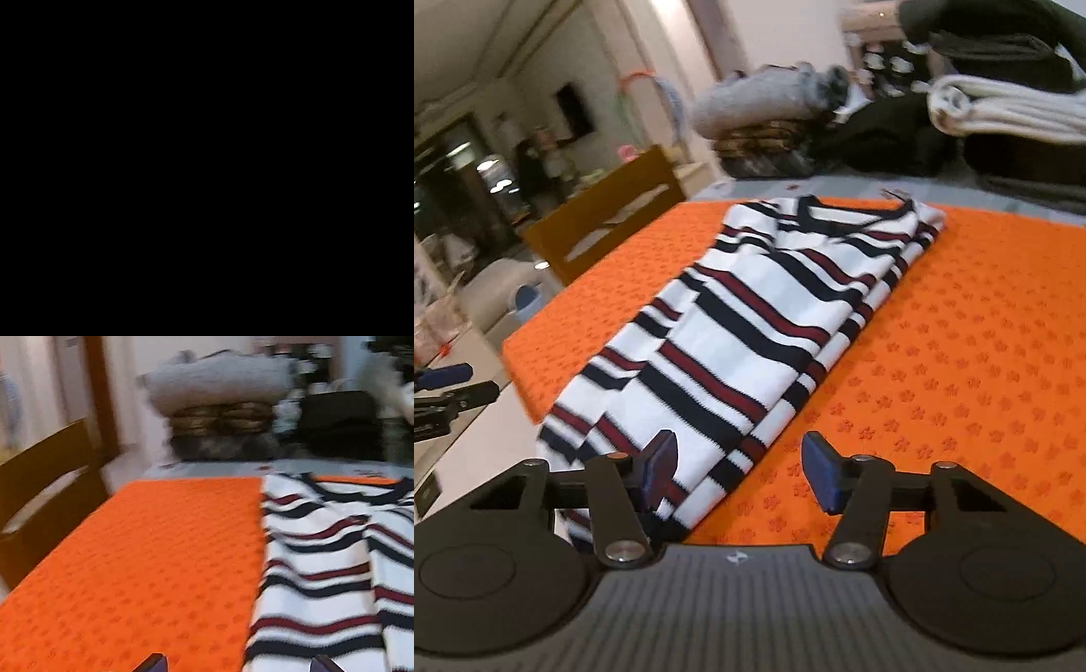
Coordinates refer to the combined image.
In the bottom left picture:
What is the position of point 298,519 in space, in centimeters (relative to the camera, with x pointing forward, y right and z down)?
(45.0, 11.1, 1.7)

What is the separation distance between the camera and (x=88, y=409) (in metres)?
3.81

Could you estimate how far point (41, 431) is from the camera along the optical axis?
8.976 ft

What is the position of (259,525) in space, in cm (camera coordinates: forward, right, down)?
(50.1, 6.9, 2.8)

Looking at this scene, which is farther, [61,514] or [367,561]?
[61,514]

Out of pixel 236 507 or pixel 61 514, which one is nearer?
pixel 236 507

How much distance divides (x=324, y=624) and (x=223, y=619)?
102 mm

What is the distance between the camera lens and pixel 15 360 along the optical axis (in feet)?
8.15

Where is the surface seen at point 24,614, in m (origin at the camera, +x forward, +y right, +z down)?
(0.381, -0.212, 0.117)

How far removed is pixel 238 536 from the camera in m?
0.48

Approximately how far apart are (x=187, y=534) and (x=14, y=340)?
9.000ft

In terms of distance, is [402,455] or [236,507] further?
[402,455]

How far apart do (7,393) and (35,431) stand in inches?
15.84

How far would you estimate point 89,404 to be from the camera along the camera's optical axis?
376.8cm

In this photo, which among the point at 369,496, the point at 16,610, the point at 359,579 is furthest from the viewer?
the point at 369,496

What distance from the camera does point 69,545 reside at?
520 millimetres

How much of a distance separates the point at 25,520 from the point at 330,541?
20.59 inches

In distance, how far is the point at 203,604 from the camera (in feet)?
1.21

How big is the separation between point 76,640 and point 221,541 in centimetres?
22.0

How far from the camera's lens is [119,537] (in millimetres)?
524

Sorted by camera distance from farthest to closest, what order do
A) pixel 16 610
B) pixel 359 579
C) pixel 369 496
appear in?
1. pixel 369 496
2. pixel 16 610
3. pixel 359 579

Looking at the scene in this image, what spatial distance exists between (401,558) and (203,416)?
1.612ft

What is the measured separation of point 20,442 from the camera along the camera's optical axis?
276.5 cm
